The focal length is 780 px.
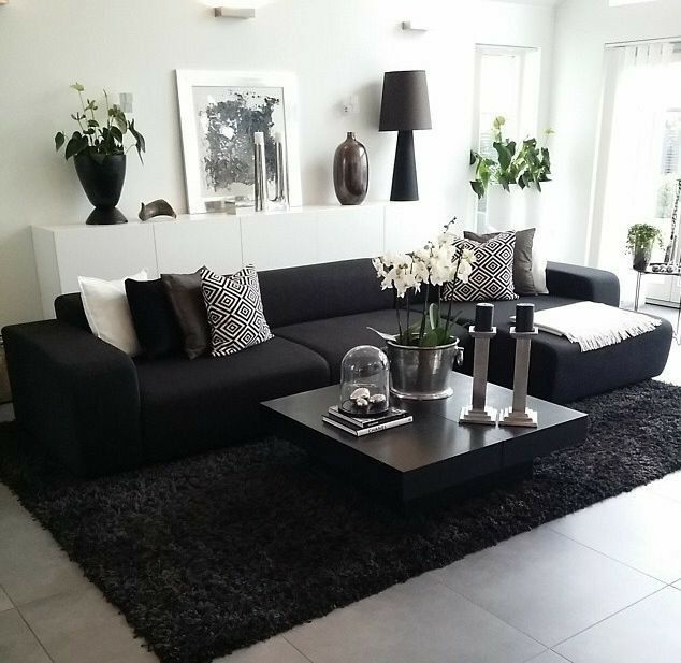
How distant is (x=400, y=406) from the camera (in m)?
3.15

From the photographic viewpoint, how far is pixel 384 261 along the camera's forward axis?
3141 mm

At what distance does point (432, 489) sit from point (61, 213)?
2824 millimetres

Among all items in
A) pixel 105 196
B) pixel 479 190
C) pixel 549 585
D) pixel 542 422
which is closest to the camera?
pixel 549 585

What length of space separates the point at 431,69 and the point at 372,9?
2.16 feet

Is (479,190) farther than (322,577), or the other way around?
(479,190)

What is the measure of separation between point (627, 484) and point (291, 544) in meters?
1.40

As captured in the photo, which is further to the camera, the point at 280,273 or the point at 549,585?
the point at 280,273

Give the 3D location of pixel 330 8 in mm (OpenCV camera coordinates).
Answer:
(-68, -2151, 5203)

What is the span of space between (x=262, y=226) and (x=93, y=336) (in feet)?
5.00

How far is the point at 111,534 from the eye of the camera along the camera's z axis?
276 centimetres

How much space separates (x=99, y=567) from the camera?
2.56 meters

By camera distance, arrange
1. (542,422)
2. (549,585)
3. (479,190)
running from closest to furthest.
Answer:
(549,585) < (542,422) < (479,190)

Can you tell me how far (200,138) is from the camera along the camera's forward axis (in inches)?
189

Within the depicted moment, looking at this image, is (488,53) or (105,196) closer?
(105,196)

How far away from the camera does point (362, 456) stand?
2.72 m

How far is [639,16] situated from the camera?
227 inches

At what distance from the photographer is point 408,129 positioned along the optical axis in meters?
5.35

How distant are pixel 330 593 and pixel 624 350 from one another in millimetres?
2447

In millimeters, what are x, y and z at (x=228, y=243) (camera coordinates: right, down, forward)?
(-658, -516, 4586)

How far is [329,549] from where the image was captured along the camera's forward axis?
2.65 m

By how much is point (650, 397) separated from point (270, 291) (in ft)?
6.92

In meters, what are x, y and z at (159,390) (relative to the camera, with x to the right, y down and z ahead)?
(-0.76, 0.25, 3.30)
